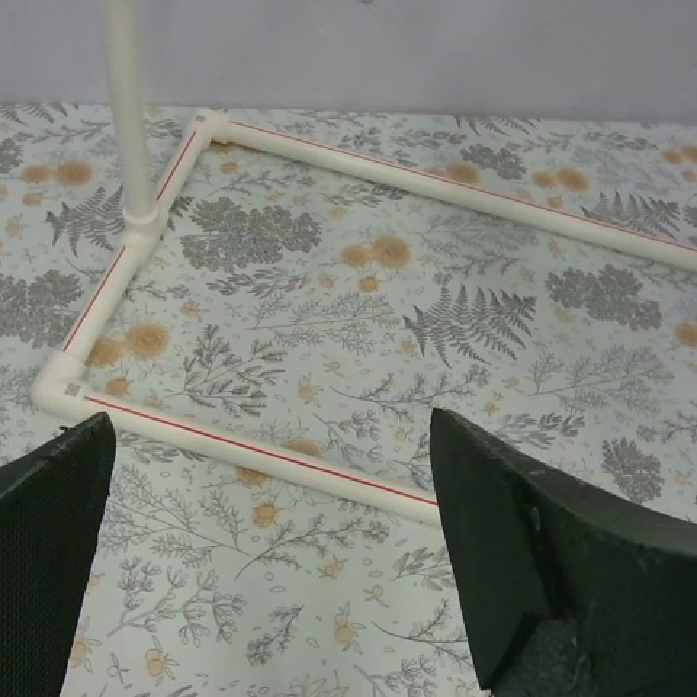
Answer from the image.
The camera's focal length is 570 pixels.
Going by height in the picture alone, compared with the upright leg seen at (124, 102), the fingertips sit lower.
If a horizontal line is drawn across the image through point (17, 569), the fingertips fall above it.
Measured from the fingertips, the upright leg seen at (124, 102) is 39 centimeters away.
